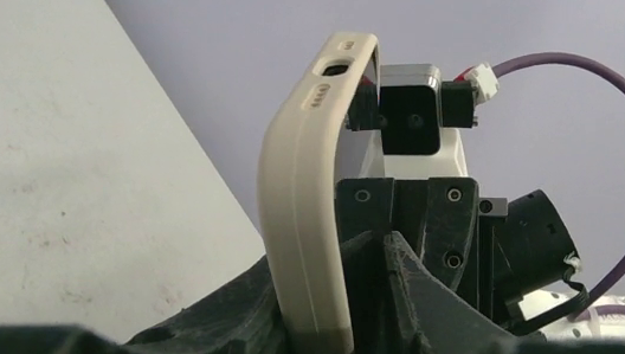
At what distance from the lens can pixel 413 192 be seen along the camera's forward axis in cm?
23.0

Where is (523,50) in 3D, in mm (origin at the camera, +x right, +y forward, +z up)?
(304, 707, 182)

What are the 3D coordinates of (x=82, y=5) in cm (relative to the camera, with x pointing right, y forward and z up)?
(-31.1, 73.2, 23.4)

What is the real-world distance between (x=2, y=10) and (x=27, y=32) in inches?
1.20

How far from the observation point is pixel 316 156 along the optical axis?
0.081m

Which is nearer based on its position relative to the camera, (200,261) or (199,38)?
(200,261)

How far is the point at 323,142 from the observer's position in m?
0.082

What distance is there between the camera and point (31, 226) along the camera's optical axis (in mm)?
454

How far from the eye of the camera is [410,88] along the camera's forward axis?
24.1 cm

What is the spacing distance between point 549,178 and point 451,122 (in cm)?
56.2

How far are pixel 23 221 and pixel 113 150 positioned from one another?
0.168 meters

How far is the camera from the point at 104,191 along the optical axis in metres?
0.556

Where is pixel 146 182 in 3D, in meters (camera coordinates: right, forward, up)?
(-0.193, 0.624, -0.007)

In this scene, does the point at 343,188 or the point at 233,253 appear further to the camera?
the point at 233,253

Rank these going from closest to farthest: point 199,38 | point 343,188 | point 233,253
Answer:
point 343,188 → point 233,253 → point 199,38

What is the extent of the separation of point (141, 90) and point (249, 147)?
0.179 meters

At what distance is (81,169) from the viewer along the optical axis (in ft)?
1.782

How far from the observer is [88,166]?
555 mm

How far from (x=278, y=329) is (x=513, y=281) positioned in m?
0.230

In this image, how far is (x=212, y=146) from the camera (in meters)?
0.839

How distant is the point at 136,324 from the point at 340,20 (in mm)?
504

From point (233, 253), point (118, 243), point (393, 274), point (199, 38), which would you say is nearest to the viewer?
point (393, 274)

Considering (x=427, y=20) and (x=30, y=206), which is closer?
(x=30, y=206)
